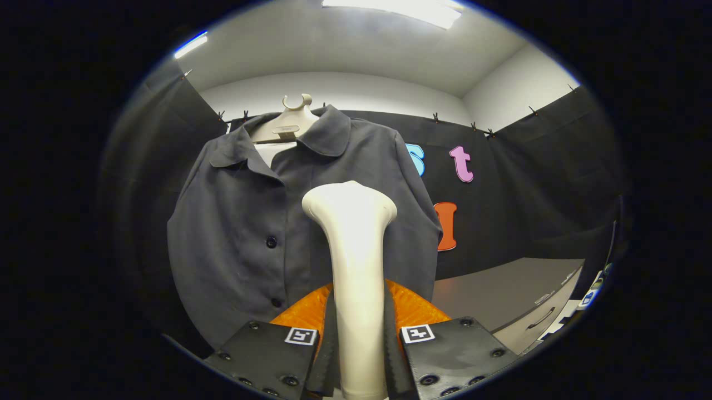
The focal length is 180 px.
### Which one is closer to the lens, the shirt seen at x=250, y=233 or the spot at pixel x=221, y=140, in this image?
the shirt seen at x=250, y=233

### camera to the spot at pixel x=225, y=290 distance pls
18.6cm

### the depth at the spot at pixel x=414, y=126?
115.7cm

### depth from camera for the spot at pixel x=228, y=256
20.5cm

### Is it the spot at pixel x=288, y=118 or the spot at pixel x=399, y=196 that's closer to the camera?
the spot at pixel x=399, y=196

